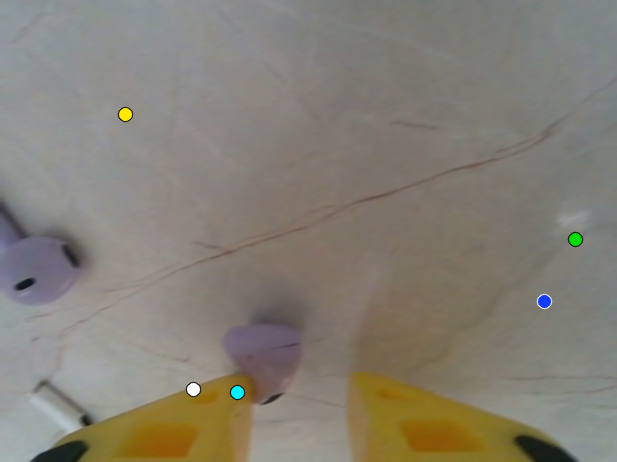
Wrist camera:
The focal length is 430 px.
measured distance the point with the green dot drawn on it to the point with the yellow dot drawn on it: 8.0 cm
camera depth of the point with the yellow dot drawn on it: 7.7 cm
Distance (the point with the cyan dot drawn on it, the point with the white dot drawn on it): 0.9 cm
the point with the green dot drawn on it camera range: 7.1 cm
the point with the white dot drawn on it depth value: 8.0 cm
